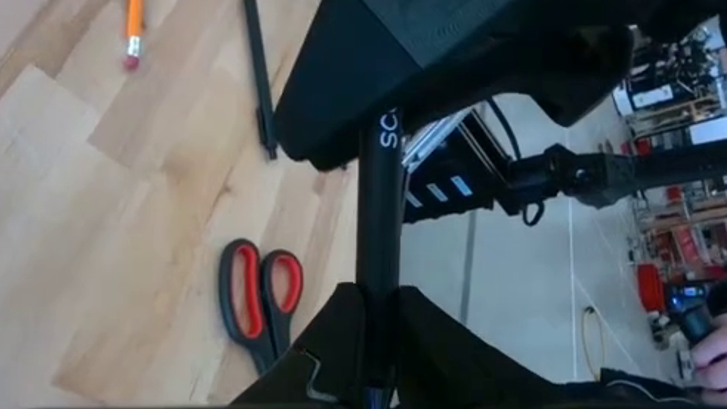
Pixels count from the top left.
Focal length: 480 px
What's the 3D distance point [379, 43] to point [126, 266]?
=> about 22.6 centimetres
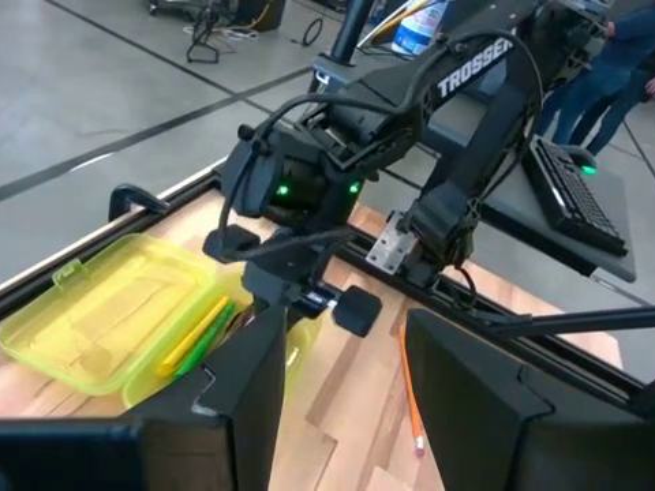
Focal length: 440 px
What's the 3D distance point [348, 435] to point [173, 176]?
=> about 194.9 centimetres
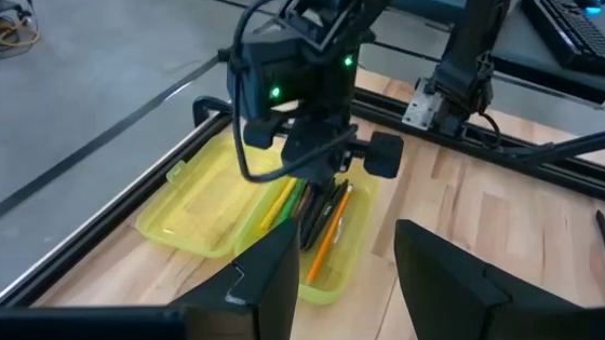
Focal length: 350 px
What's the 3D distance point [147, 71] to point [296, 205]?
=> about 217.2 centimetres
